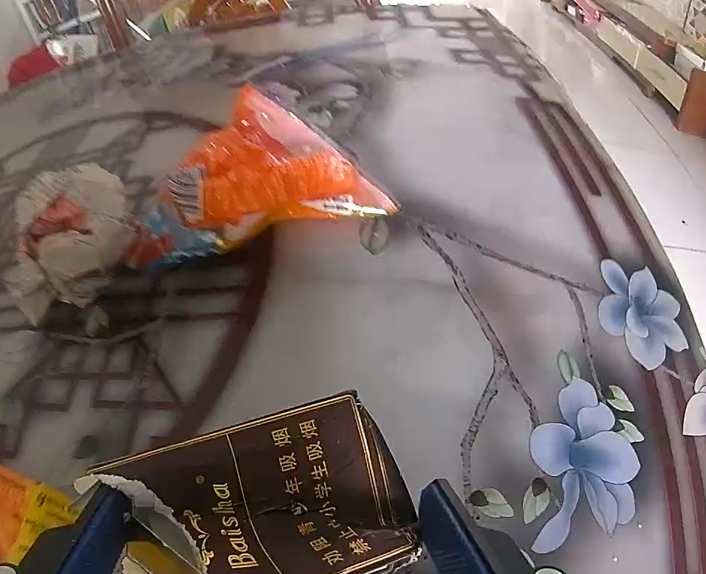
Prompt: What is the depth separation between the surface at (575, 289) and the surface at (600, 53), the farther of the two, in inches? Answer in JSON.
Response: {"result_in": 84.3}

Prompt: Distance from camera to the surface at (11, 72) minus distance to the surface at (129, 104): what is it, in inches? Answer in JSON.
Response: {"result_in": 13.4}

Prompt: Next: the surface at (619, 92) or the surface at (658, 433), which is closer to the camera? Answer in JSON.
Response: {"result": "surface at (658, 433)"}

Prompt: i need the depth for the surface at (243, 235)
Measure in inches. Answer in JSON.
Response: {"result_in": 8.5}

